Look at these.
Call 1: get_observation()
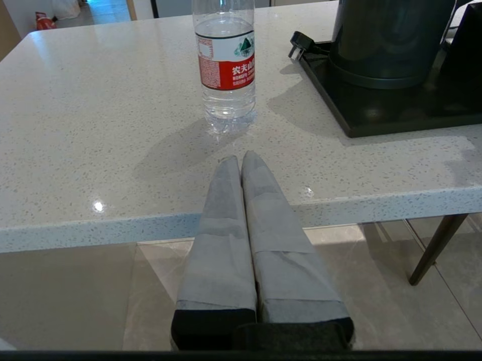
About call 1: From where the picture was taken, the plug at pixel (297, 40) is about 49 cm away.
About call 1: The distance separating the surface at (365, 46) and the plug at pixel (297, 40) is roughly 11 cm.
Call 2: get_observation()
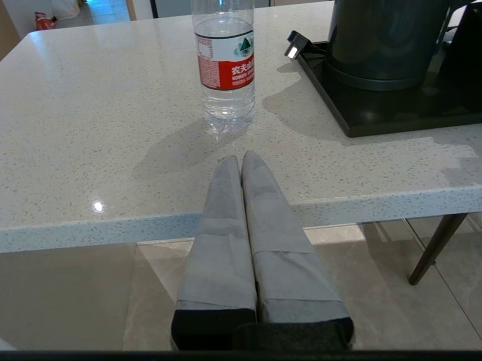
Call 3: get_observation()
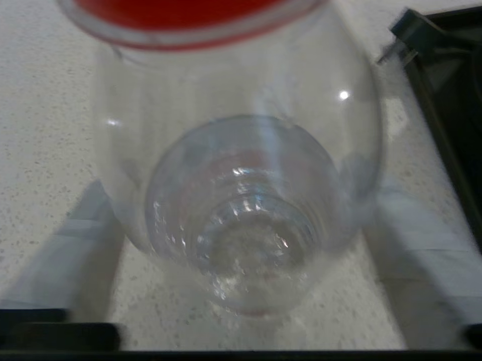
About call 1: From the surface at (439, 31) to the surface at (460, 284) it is 109 cm.
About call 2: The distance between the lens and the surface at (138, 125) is 41 cm.
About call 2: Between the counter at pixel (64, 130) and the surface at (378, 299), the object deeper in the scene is the surface at (378, 299).
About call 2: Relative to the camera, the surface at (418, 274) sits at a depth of 115 cm.
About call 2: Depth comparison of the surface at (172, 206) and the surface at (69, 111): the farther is the surface at (69, 111).
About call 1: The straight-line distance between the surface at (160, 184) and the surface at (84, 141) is 13 cm.
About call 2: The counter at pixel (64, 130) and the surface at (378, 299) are 114 cm apart.
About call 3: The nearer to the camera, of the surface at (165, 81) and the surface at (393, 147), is the surface at (393, 147).
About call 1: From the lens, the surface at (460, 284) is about 119 cm away.
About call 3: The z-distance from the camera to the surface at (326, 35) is 29 cm.
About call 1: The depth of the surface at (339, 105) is 42 cm.
